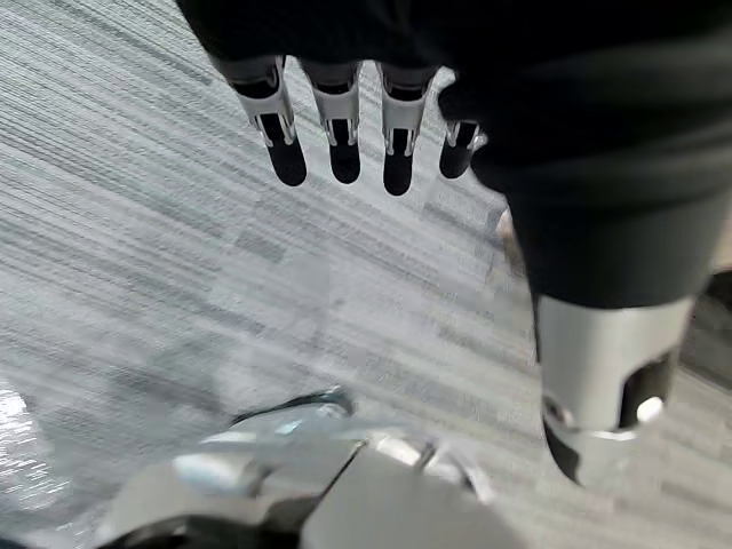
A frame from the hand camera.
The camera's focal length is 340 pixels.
The distance from the camera to the spot at pixel (415, 117) is 14.6 cm.
The spot at pixel (141, 102) lies at roughly 52.9 cm from the camera.
The camera sees the spot at pixel (62, 332) at a depth of 48.4 cm.
